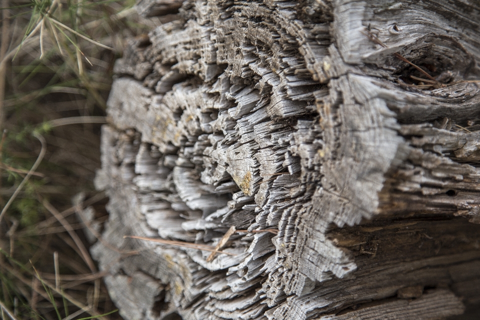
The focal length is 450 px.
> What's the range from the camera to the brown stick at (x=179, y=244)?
285 millimeters from the camera.
